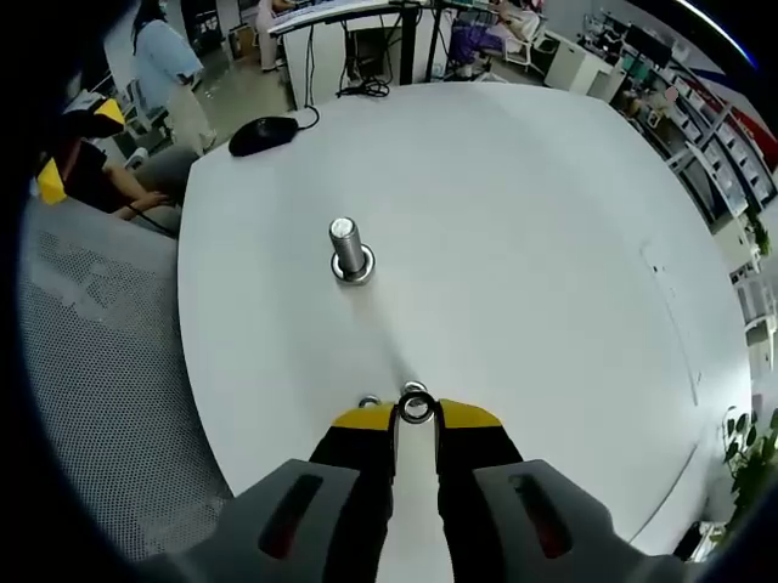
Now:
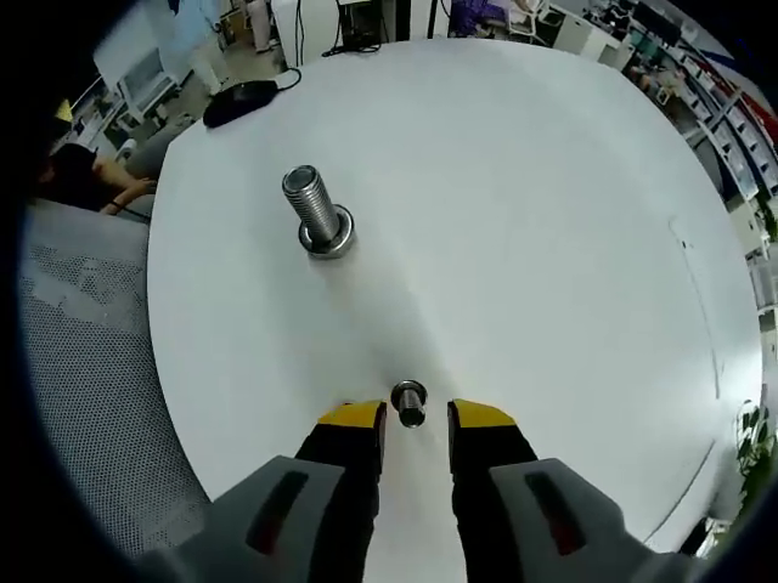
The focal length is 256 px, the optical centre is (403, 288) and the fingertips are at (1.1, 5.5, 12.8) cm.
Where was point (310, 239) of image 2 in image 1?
[340, 270]
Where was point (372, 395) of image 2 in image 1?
[387, 399]
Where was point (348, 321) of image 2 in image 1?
[369, 337]
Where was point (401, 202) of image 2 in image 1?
[411, 238]
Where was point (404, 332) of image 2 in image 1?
[415, 347]
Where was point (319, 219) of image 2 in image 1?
[351, 257]
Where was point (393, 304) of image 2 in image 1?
[405, 324]
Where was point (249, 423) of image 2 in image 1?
[276, 423]
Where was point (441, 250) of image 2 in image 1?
[444, 280]
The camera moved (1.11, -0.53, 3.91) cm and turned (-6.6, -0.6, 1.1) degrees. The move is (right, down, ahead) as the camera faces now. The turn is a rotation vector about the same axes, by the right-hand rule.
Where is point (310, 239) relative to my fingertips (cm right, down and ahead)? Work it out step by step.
Same point in image 1: (340, 270)
Lens distortion: too large to triangulate
Estimated depth ≈ 16.1 cm
Right of the camera ≈ -6.2 cm
Down from the camera ≈ -3.3 cm
Offset = (right, down, depth) - fingertips = (-6.2, -3.3, 16.1) - (1.1, 5.5, 12.8) = (-7.3, -8.8, 3.3) cm
Is that point where the fingertips would close? no
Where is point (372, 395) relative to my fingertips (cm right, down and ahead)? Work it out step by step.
Same point in image 1: (387, 399)
Lens distortion: small
With the camera's turn undone = (387, 399) rotated by (6.6, 0.6, -1.1) degrees = (392, 366)
Disparity in y = 366 - 395 = -29 px
Pixels from centre = 366 - 288 = 78 px
Depth = (focal length × move down - pixels from centre × move ahead) / disparity = (256 × (-0.53) - 78 × 3.91) / (-29) = (-135.68 - 304.98) / (-29) = -440.66 / (-29) = 15.2 cm
Right of the camera ≈ -1.9 cm
Down from the camera ≈ 6.7 cm
Offset = (right, down, depth) - fingertips = (-1.9, 6.7, 15.2) - (1.1, 5.5, 12.8) = (-3.0, 1.2, 2.4) cm
Is that point where the fingertips would close? no
